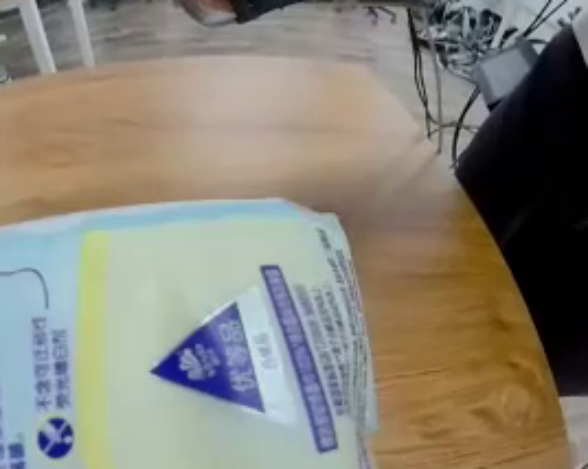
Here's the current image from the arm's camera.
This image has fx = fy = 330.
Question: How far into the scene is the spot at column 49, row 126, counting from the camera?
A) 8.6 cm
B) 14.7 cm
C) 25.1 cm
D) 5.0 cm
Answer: C)

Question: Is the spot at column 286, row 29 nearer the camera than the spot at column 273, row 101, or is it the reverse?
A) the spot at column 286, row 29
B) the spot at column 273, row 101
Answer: B)

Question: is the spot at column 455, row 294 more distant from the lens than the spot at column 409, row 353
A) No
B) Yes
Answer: B)

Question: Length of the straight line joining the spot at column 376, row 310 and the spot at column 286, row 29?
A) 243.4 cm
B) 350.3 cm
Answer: A)

